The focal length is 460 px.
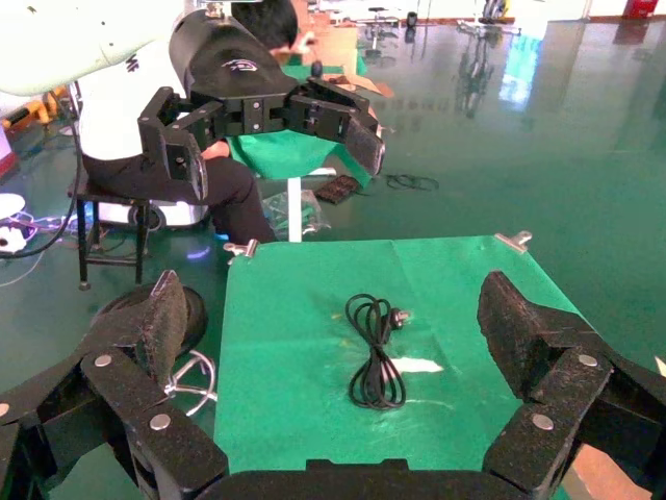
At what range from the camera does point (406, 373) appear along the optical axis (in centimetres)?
66.2

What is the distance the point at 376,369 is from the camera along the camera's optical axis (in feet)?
2.16

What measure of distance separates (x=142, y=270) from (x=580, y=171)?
2.71 metres

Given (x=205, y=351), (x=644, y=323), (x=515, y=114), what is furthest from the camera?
(x=515, y=114)

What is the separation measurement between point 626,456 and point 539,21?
7304mm

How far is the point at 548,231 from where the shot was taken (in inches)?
94.64

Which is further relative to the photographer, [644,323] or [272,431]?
[644,323]

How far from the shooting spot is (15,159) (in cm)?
290.7

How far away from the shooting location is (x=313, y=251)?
922mm

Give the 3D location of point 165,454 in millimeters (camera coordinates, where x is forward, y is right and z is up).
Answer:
(72, -27, -34)

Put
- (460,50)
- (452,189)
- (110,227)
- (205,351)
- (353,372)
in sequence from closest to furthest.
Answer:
(353,372)
(205,351)
(110,227)
(452,189)
(460,50)

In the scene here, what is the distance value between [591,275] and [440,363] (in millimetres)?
1738

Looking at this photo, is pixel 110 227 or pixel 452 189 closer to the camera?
pixel 110 227

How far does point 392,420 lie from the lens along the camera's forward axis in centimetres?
59.4

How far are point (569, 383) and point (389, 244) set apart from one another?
864 millimetres

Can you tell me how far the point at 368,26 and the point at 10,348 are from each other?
19.231ft

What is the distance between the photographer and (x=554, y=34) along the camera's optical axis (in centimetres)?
611.6

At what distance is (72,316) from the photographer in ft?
5.79

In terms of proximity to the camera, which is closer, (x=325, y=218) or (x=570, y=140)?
(x=325, y=218)

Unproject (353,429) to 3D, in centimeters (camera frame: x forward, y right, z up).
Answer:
(57.8, 2.5, -22.9)

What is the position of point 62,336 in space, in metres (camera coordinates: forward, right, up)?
(1.669, -1.043, -0.336)

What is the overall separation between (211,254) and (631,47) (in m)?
6.01

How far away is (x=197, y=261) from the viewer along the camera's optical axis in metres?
2.16
